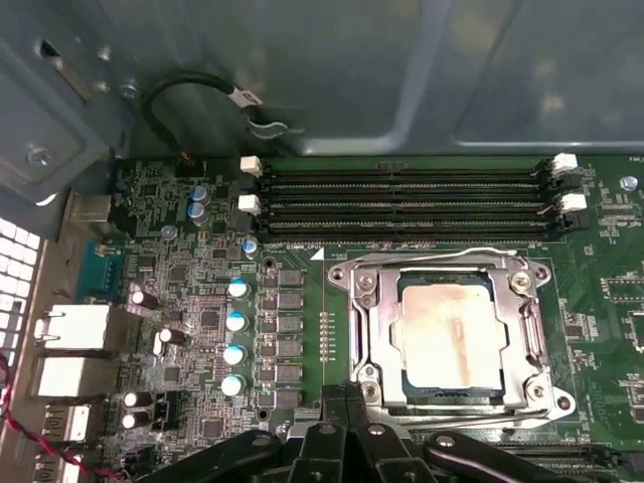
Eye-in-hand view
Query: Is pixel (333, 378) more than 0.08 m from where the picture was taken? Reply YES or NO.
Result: YES
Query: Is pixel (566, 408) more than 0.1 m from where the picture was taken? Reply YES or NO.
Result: YES
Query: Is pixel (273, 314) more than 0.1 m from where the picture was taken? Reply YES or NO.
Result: YES
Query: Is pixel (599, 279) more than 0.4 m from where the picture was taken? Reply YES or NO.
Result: NO
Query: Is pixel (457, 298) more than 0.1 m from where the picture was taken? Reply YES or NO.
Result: YES
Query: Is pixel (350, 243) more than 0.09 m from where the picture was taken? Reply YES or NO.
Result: YES
